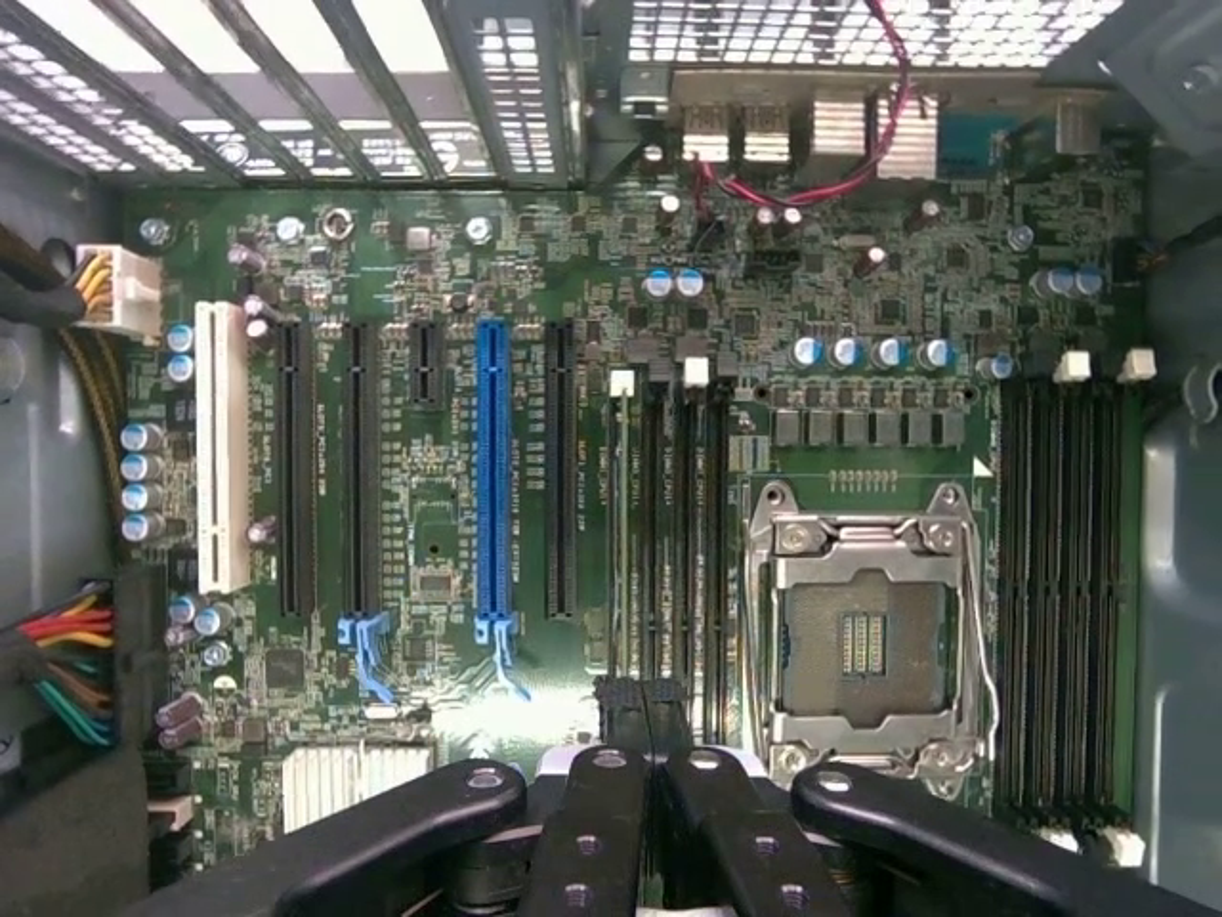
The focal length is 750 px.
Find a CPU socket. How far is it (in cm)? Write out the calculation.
Position in the image: (871, 677)
Edge pixels: (749, 639), (982, 639)
Span in pixels = 982 − 749 = 233 px
Physical span ≈ 7.4 cm
Distance from the camera = focal length × physical span / span in pixels = 750 × 7.4 / 233 = 23.8 cm
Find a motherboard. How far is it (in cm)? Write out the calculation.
Position in the image: (485, 453)
Edge pixels: (124, 525), (1135, 478)
Span in pixels = √((1135 − 124)² + (525 − 478)²) = 1012 px
Physical span ≈ 31.3 cm
Distance from the camera = focal length × physical span / span in pixels = 750 × 31.3 / 1012 = 23.2 cm
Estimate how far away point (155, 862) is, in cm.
22.6
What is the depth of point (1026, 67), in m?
0.197
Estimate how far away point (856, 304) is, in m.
0.235
